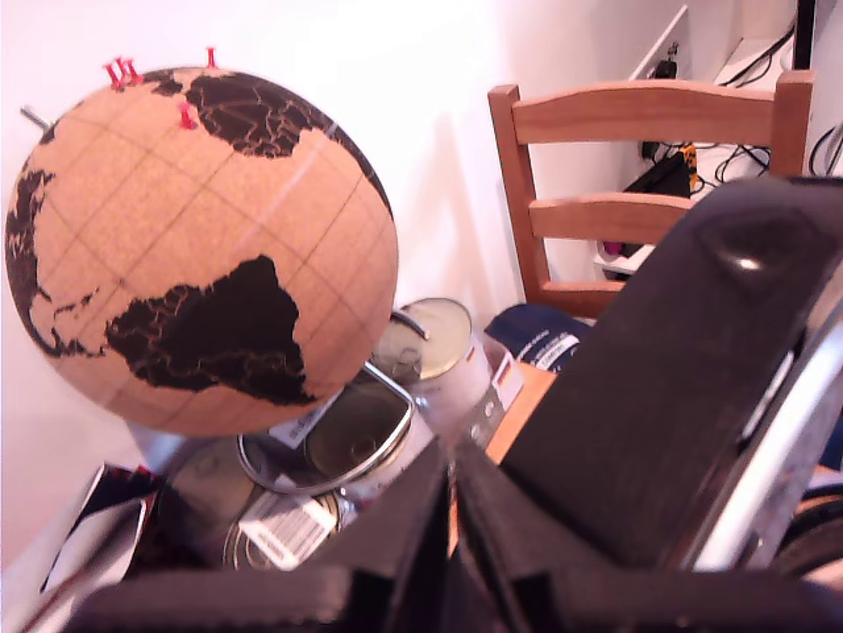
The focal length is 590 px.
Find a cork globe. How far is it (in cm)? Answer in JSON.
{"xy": [199, 252], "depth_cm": 30.3}
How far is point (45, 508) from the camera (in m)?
0.512
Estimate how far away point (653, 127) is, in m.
0.643
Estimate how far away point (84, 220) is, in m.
0.301
